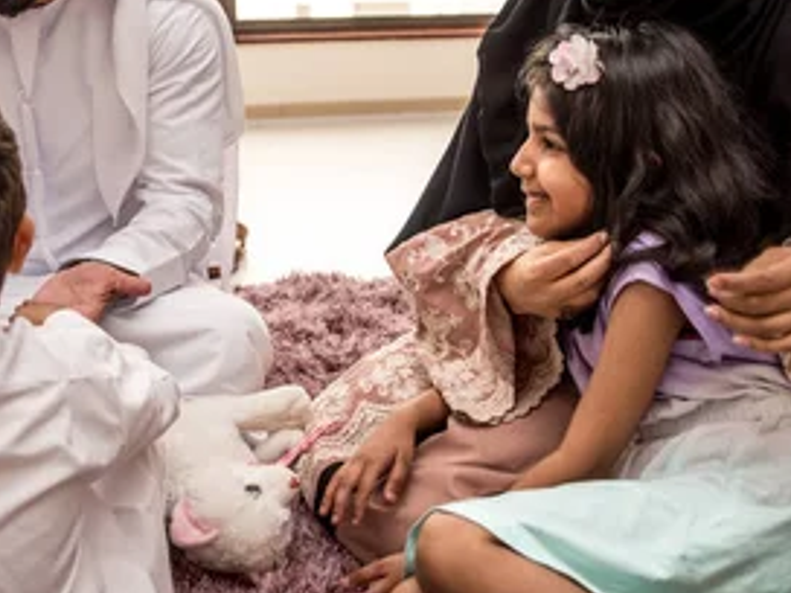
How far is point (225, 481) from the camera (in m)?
1.47
